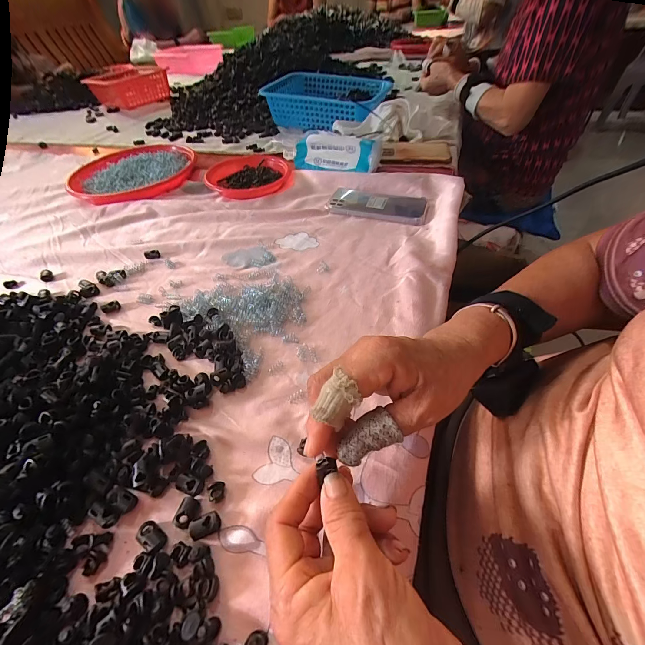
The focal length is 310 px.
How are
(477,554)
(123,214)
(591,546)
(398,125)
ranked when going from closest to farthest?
(591,546)
(477,554)
(123,214)
(398,125)

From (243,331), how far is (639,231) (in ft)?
1.19

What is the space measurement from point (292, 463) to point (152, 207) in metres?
0.53

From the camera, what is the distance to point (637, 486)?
6.34 inches

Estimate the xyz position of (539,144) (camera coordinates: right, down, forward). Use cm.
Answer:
(53.4, -43.8, 76.9)

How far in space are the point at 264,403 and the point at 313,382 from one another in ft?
0.32

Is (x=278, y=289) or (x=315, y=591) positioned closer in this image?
(x=315, y=591)

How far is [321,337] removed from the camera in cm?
34.3

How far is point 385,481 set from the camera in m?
0.24

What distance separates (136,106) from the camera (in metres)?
1.10

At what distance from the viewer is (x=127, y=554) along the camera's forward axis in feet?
0.73

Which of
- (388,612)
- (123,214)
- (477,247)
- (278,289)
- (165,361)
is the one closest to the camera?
(388,612)

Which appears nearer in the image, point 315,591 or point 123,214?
point 315,591

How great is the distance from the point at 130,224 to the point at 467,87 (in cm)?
77.0

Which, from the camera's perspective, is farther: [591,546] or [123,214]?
[123,214]

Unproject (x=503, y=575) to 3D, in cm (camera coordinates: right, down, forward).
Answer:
(12.2, 17.0, 21.0)

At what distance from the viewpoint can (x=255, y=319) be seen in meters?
0.36

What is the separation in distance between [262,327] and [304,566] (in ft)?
0.77

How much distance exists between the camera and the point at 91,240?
0.52 metres

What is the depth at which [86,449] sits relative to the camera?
0.26 meters

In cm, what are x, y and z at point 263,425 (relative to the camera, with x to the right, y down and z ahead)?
(-5.2, 9.1, 27.7)

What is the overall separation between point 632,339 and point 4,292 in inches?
26.72

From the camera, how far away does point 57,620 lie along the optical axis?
193 mm
